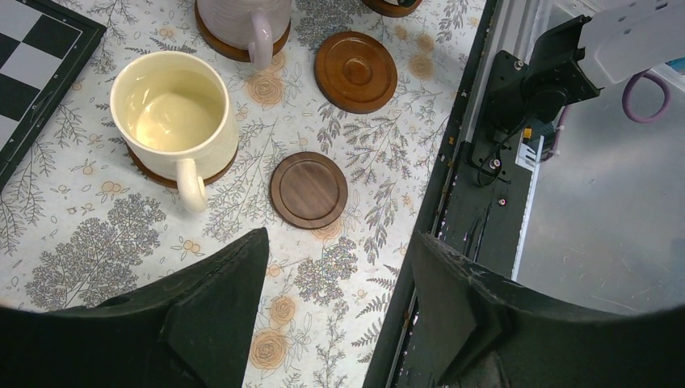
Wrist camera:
farther one between the white mug at pixel <170, 101> and the coaster at pixel <355, 70>: The coaster
the coaster at pixel <355, 70> est. width: 10.8 centimetres
line length the white mug at pixel <170, 101> to the coaster at pixel <355, 70>: 22.3 centimetres
